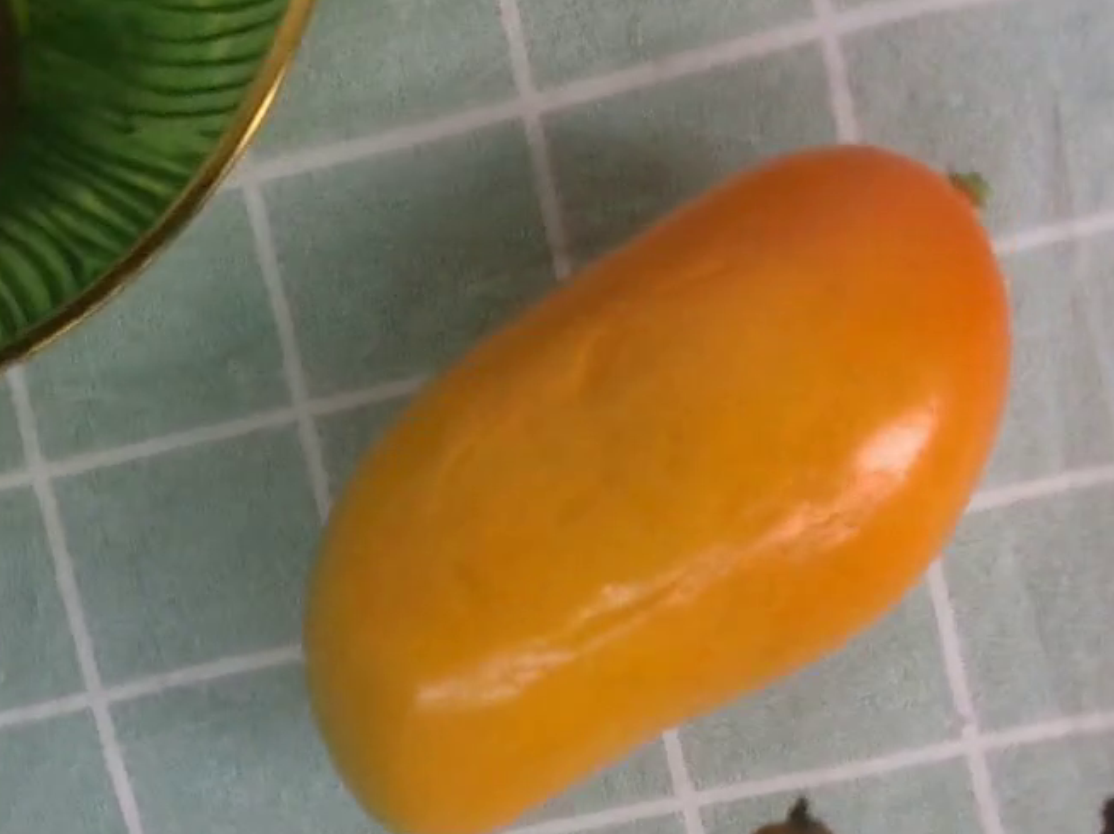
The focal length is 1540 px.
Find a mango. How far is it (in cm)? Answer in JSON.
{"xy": [649, 502], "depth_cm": 21.0}
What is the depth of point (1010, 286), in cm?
25.4
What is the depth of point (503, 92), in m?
0.26
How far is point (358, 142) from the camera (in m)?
0.26
